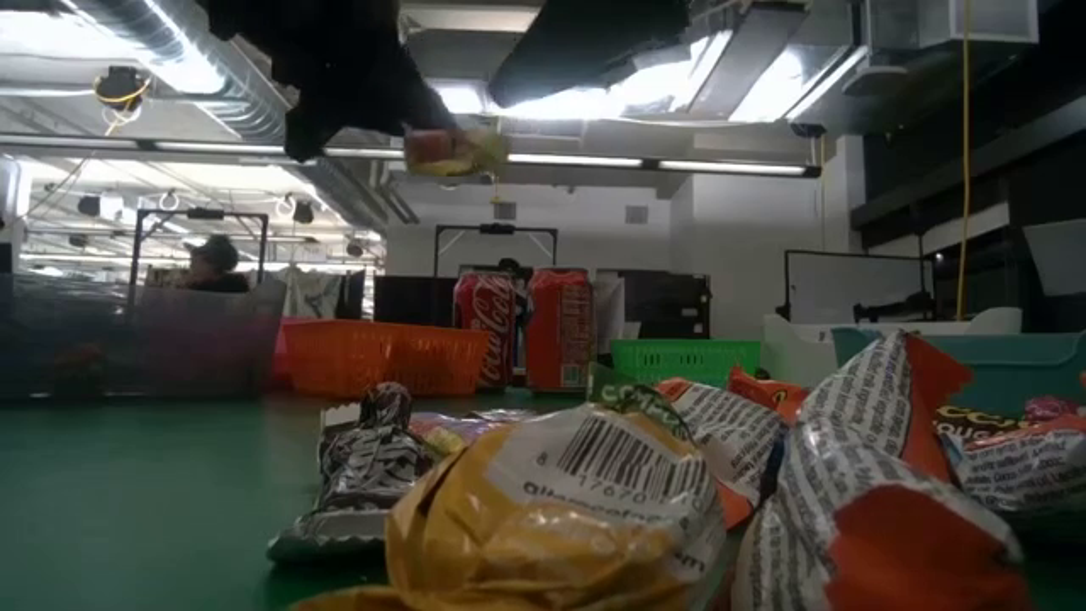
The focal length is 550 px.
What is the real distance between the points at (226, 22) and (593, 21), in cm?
21.9
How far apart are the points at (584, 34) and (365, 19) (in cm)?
13.6
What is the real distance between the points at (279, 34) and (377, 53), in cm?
5.3
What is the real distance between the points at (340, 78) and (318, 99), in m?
0.04
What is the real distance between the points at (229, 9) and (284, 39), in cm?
3.5
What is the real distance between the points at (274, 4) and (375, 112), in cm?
7.4
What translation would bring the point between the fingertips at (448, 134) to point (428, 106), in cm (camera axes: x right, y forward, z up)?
-1.0, -1.3, 1.4
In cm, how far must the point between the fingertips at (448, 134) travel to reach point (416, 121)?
2.3
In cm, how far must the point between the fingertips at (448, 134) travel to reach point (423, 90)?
3.0
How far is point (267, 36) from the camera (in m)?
0.31
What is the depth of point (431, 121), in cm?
33.8
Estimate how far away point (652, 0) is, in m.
0.23
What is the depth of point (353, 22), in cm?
30.3
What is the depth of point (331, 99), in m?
0.33
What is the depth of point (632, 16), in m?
0.23
